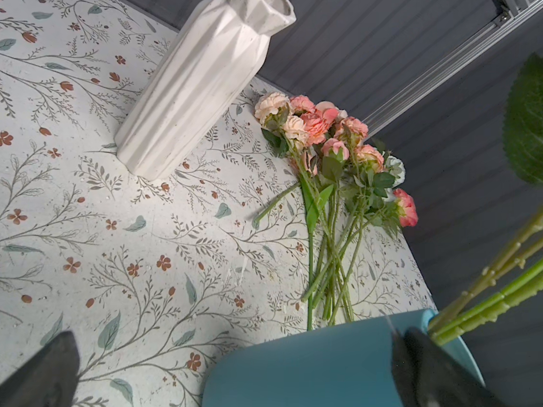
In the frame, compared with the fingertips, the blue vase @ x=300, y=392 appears lower.
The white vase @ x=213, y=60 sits 237 millimeters from the gripper's fingertips.
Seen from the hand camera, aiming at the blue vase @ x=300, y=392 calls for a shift down.
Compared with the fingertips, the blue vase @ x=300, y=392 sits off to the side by 45 millimeters to the right.
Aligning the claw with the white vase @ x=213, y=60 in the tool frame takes 18 millimeters to the left and 34 millimeters up.
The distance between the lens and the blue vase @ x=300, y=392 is 226 millimeters.
